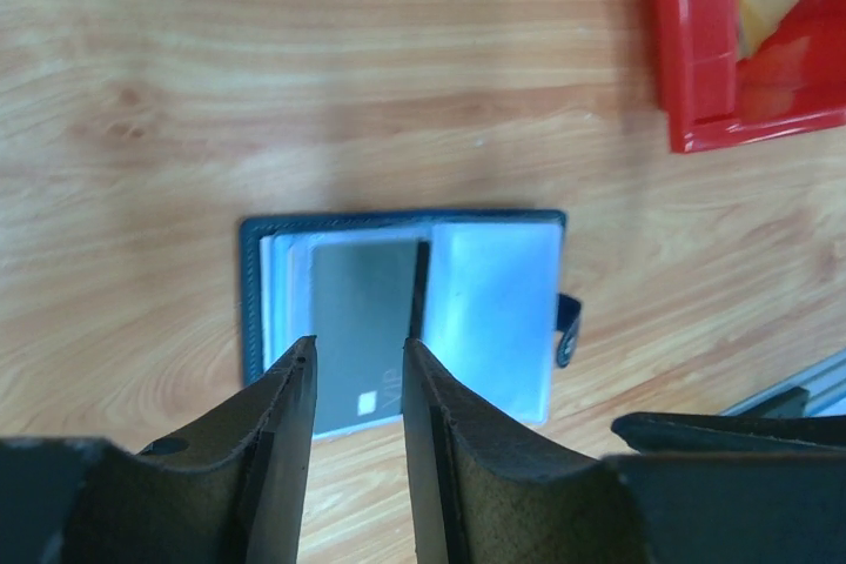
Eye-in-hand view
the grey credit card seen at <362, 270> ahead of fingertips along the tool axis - 2.2 inches.
